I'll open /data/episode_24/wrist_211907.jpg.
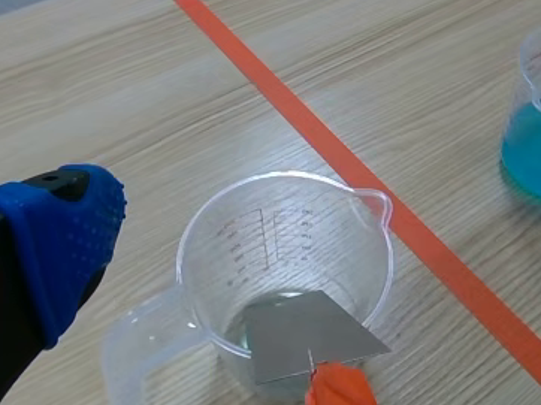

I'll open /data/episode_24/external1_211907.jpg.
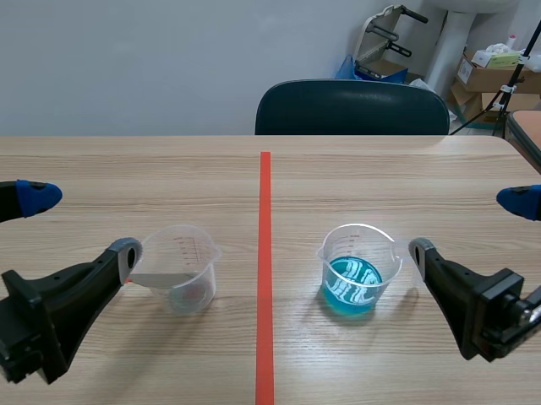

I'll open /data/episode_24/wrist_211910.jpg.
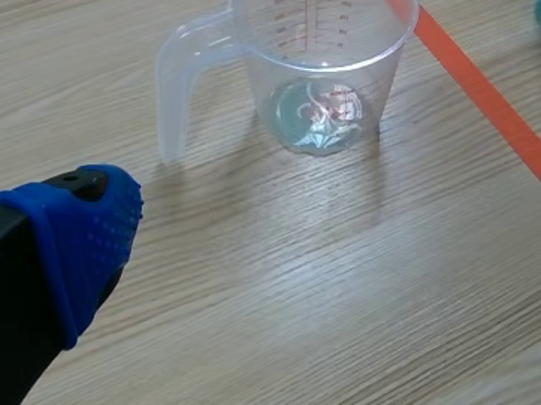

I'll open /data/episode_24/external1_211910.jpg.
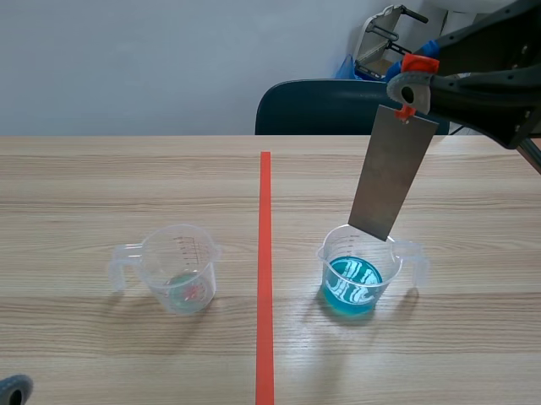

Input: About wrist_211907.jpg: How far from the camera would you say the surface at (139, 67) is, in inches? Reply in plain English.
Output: Somewhere near 18.4 inches.
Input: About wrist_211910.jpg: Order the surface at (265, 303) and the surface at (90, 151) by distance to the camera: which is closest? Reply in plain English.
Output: The surface at (265, 303) is nearer.
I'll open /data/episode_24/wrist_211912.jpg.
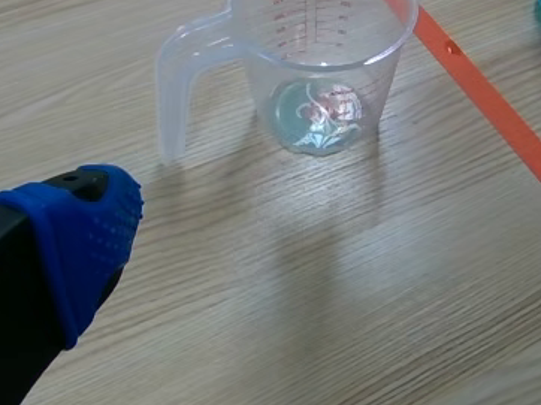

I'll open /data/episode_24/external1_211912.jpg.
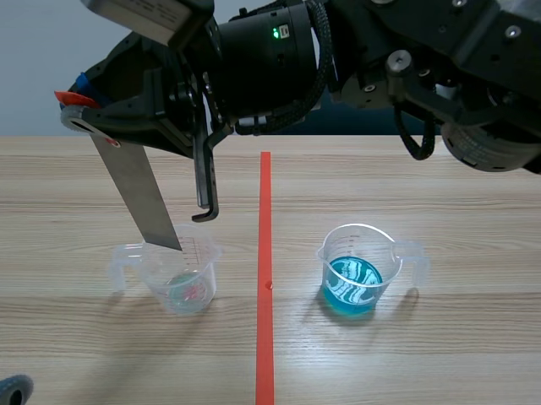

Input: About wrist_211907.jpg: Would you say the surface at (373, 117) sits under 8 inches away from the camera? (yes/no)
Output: no
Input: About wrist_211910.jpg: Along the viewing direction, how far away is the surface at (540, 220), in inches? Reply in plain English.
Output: Roughly 12.3 inches.
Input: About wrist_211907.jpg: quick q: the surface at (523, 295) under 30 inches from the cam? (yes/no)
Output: yes
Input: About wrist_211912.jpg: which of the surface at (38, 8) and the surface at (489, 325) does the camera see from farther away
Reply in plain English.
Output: The surface at (38, 8), by depth.
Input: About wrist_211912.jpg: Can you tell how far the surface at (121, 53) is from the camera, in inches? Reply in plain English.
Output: The camera is 15.1 inches from the surface at (121, 53).
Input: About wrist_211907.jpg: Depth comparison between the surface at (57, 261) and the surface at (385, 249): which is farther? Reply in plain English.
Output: It would be the surface at (385, 249).
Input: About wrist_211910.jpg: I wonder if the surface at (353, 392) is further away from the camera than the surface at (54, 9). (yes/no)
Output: no
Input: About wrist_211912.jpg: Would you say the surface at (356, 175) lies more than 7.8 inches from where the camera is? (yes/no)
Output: yes
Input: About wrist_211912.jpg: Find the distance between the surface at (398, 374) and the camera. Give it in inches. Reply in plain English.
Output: It's about 10.8 inches away.
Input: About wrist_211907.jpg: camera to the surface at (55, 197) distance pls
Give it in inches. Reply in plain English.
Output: Depth: 3.8 inches.
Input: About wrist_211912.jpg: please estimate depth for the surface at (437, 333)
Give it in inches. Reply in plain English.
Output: 11.2 inches, roughly.
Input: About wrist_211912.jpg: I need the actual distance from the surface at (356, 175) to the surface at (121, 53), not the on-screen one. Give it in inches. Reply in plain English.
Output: Somewhere around 6.9 inches.
